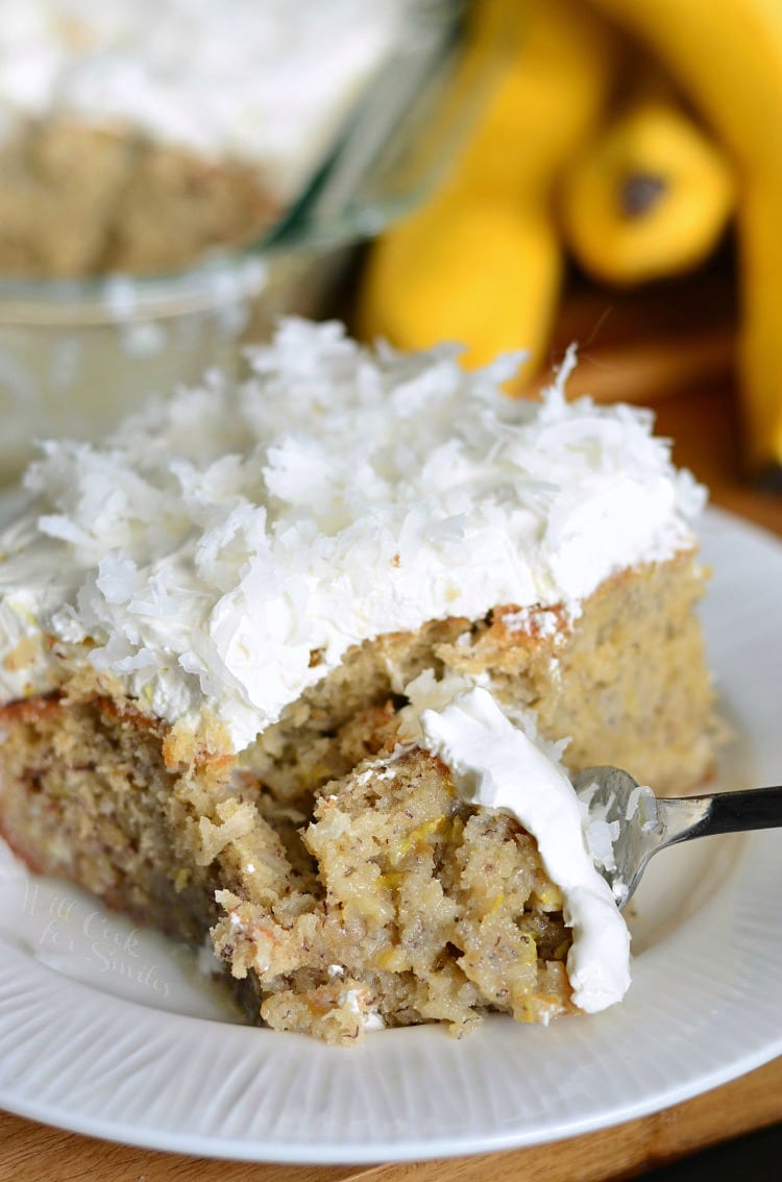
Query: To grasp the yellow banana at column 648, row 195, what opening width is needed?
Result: roughly 3.7 centimeters
